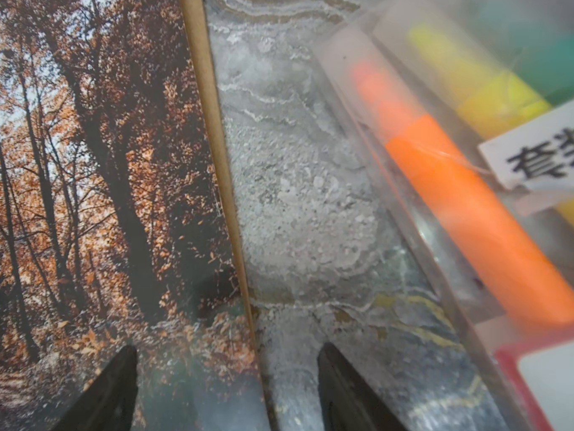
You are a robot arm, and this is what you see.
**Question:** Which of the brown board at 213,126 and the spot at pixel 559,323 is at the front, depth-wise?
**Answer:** The nearer to the camera, of the brown board at 213,126 and the spot at pixel 559,323, is the spot at pixel 559,323.

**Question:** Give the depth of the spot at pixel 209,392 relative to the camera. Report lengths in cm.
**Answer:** The distance from the camera to the spot at pixel 209,392 is 11.5 cm.

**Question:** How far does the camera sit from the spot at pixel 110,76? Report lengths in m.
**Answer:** The z-distance from the camera to the spot at pixel 110,76 is 0.123 m.

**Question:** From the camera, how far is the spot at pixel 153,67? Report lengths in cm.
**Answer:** The spot at pixel 153,67 is at a depth of 11.9 cm.

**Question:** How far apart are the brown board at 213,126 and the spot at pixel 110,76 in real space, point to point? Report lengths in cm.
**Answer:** Taking depth into account, the brown board at 213,126 and the spot at pixel 110,76 are 6.3 cm apart.

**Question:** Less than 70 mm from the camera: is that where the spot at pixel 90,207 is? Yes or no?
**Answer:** no

